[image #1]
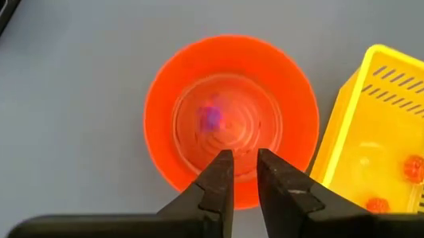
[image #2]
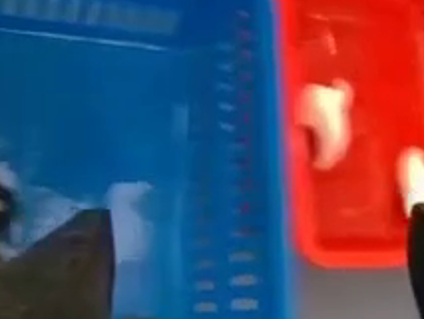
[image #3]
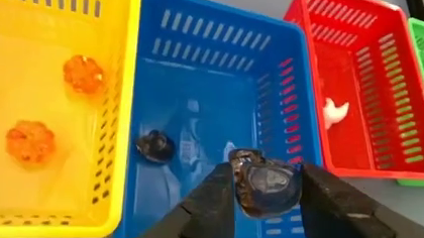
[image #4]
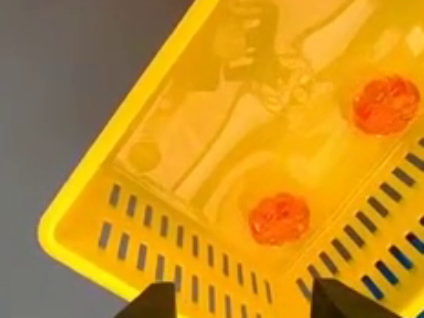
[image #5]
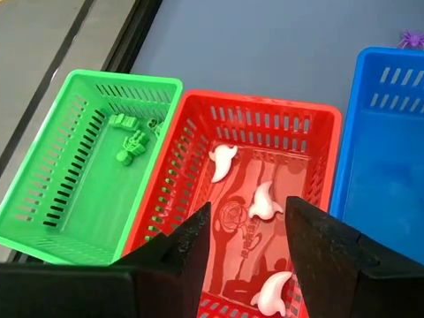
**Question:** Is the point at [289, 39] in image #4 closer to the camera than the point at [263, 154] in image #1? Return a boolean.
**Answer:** false

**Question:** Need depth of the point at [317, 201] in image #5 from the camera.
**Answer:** 17 centimeters

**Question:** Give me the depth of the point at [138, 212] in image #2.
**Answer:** 22 centimeters

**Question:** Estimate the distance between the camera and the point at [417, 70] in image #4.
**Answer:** 22 centimeters

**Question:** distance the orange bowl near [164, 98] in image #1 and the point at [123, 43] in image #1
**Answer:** 7 centimeters

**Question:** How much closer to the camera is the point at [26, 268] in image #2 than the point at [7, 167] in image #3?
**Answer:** 10 centimeters

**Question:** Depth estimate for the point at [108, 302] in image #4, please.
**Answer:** 23 centimeters

